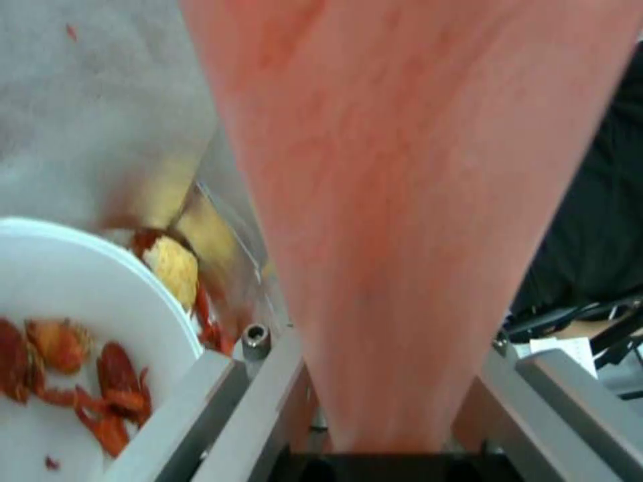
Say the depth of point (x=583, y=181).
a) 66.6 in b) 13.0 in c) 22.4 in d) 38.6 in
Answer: c
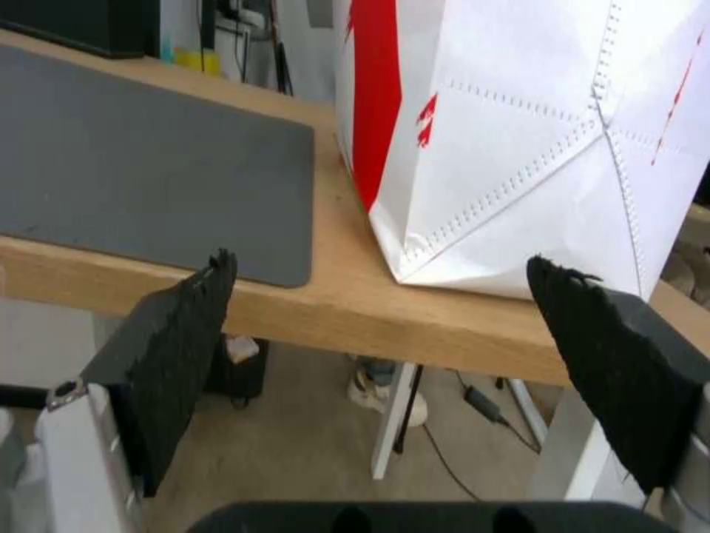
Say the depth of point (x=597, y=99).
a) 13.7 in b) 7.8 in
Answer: b
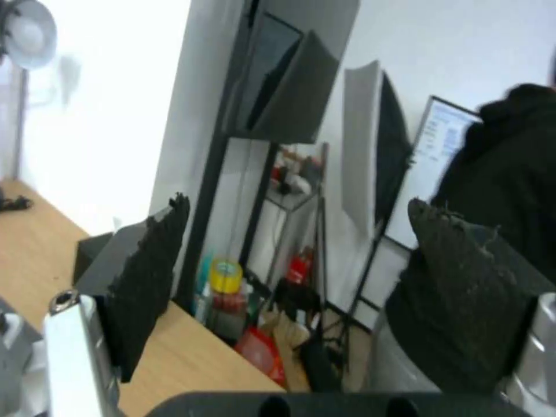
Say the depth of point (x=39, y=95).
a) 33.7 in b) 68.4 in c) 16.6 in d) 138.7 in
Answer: a
